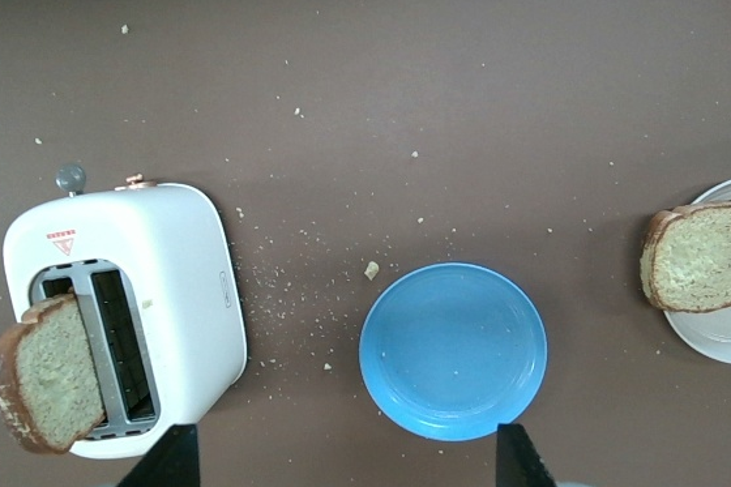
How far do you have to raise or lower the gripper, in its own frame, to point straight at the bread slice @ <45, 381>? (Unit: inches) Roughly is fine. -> down by 2 inches
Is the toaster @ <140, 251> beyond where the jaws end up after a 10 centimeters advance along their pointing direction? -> yes
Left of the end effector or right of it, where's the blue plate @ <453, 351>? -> right
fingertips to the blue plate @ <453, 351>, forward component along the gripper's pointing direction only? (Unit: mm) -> about 382 millimeters
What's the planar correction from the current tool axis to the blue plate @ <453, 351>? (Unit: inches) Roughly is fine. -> right by 3 inches, down by 4 inches
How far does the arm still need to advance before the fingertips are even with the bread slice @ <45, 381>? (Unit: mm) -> about 192 millimeters
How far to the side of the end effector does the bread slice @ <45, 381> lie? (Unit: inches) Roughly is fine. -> left by 9 inches
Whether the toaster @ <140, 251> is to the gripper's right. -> no
